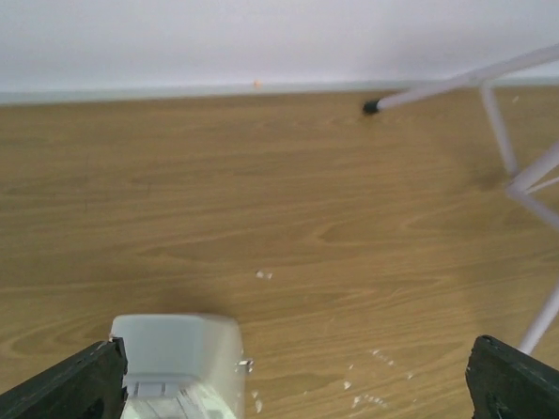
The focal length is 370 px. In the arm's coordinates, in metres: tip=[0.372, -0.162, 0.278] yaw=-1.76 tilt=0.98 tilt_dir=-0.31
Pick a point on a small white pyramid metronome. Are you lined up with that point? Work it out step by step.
Small white pyramid metronome: pixel (190, 368)
Going straight down, the gripper lands at: (242, 417)
Error right in the picture ≈ -0.032 m
Error up in the picture ≈ 0.009 m
Picture right, in the arm's axes = (cos(yaw), sin(yaw)) = (cos(-1.76), sin(-1.76)) = (-0.188, -0.982)
Picture up, in the arm's axes = (-sin(yaw), cos(yaw)) = (0.982, -0.188)
Move = error right * picture right + error up * picture up = -0.032 * (-0.188, -0.982) + 0.009 * (0.982, -0.188) = (0.015, 0.030) m
Target = tip + move = (0.372, -0.162) + (0.015, 0.030) = (0.387, -0.132) m
Length of the move = sqrt(0.015^2 + 0.030^2) = 0.034 m
Lined up (within 0.02 m)? 0.034 >= 0.02, so no
